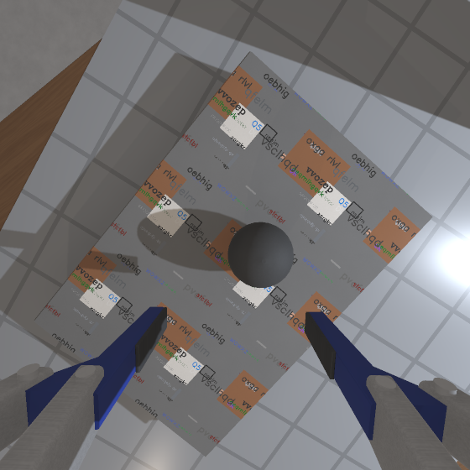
approach-axis distance from the fingertips to the book: 6 centimeters
approach-axis distance from the fingertips to the surface at (x=209, y=216): 6 centimeters
approach-axis distance from the fingertips to the surface at (x=168, y=305): 6 centimeters
approach-axis distance from the fingertips to the surface at (x=352, y=457): 8 centimeters
the book lateral position vs fingertips: Left by 3 centimeters
the ball L/R of the gripper: Right
jaw alignment to the surface at (x=209, y=216): Left by 2 centimeters / up by 5 centimeters
